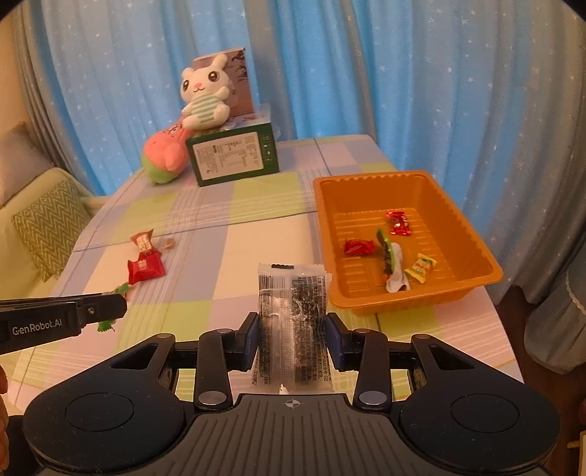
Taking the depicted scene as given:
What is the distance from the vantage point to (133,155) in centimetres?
110.6

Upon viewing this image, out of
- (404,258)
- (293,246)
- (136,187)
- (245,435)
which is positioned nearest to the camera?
(245,435)

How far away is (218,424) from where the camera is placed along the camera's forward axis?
1.89 inches

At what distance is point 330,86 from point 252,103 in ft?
1.020

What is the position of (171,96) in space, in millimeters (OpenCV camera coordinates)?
(-448, -583, 834)

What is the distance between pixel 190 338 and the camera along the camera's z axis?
13.07 inches

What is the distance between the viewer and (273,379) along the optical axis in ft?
0.420

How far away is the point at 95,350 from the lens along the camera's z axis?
32.3 centimetres

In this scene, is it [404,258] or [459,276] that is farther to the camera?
[404,258]

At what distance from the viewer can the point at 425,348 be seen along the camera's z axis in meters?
0.078

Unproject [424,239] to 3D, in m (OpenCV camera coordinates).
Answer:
(0.215, -0.023, 0.411)

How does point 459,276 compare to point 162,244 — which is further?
point 162,244

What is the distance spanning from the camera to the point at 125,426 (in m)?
0.041

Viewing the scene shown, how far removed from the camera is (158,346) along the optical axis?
7.9cm

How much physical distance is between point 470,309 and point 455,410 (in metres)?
0.325

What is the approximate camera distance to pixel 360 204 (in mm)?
474

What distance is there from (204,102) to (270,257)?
401 mm

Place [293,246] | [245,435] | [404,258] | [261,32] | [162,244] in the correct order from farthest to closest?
[261,32] → [162,244] → [293,246] → [404,258] → [245,435]

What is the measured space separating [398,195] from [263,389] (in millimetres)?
432

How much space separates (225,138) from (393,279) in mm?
465

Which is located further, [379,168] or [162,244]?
[379,168]

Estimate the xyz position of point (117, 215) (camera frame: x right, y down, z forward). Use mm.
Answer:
(-453, -99, 608)

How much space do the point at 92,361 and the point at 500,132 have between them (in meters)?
1.218
